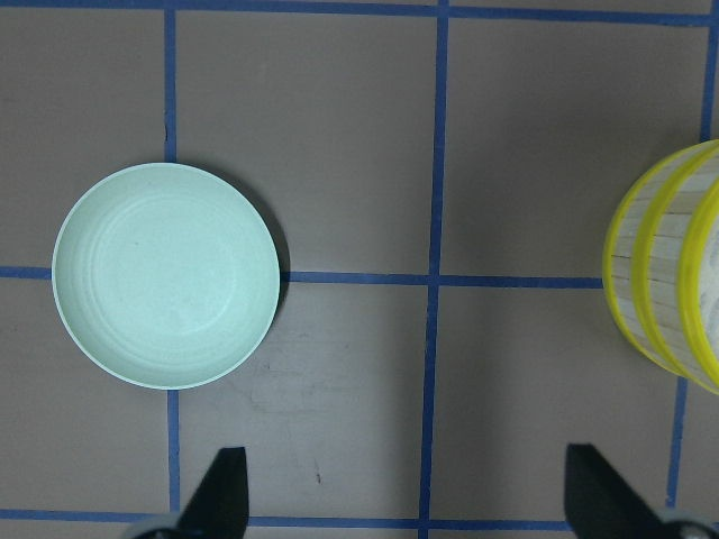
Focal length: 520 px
- Give me the depth of the empty pale green plate at <167, 275>.
- 0.482 m
- Distance of the surface at <457, 40> from camera < 0.3 m? Answer yes or no.
- No
- The empty pale green plate at <167, 275> from the surface at <518, 119>, distance?
- 0.353 m
- If I'm looking through this camera, how far away is the surface at <247, 457>?
- 0.504 m
- Please identify which of the surface at <518, 119> and the surface at <664, 313> is nearest the camera.
- The surface at <664, 313>
